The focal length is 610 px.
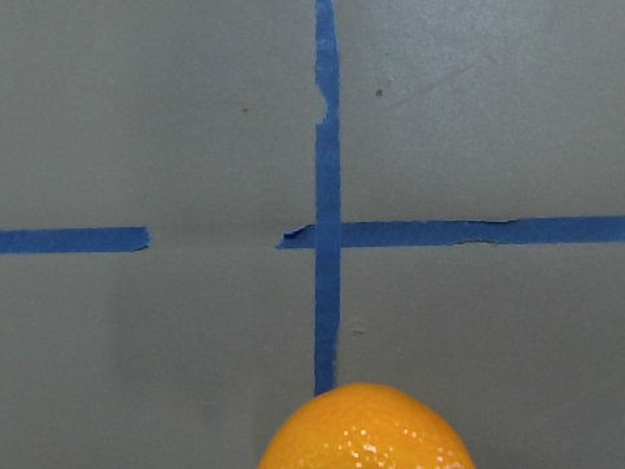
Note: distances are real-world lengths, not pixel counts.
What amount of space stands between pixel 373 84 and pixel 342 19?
0.103 feet

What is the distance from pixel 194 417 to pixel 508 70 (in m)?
0.184

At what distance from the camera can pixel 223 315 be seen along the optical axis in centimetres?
24.0

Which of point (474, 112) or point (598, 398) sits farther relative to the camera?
point (474, 112)

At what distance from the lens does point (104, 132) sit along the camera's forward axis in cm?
25.9

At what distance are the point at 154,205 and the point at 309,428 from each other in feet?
0.383

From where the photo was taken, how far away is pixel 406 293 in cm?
23.2

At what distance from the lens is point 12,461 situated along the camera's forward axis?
0.797 feet

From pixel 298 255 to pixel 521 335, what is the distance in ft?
0.297

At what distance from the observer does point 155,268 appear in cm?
24.7

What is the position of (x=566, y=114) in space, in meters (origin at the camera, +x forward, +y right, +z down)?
(0.235, 0.099, -0.047)

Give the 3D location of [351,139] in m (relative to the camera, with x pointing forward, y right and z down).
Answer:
(0.244, 0.016, -0.038)

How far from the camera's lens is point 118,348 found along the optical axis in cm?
24.4

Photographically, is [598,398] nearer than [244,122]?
Yes

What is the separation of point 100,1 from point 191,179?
9.0 cm

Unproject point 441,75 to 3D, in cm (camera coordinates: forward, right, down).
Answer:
(24.4, 5.2, -6.4)

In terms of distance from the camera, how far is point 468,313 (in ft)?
0.749

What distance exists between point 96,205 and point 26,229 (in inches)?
1.23

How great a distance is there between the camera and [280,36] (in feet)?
0.836

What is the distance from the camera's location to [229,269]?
243 millimetres
